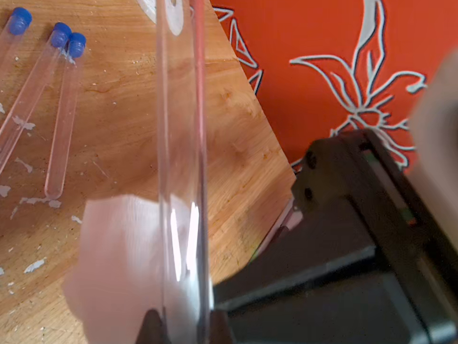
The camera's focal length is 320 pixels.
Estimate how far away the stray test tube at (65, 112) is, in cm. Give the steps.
Real size ≈ 15.6 cm
Endpoints: (52, 199), (78, 32)
Size in the image = √((78 − 52)² + (199 − 32)²) = 169 px
Distance = focal length × real size ÷ size in the image = 320 × 15.6 ÷ 169 = 29.5 cm
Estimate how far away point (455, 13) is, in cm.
50.0
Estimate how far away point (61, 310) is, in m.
0.230
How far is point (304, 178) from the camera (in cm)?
14.6
